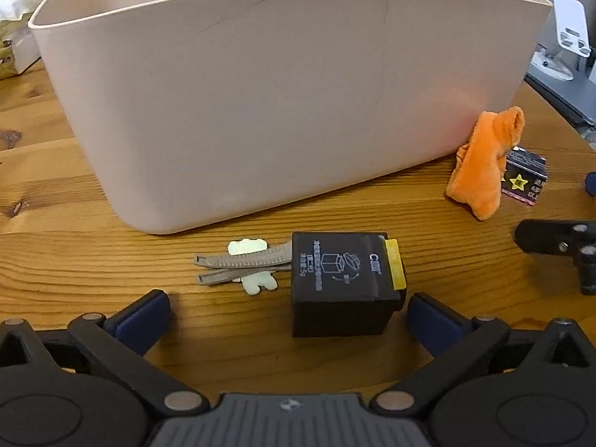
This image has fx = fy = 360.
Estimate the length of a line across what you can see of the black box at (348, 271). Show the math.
True size: about 4.3 cm
Edge pixels: (348, 232), (348, 336)
Size in pixels = 336 - 232 = 104 px
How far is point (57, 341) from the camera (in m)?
0.079
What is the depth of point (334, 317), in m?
0.130
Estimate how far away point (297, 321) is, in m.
0.133
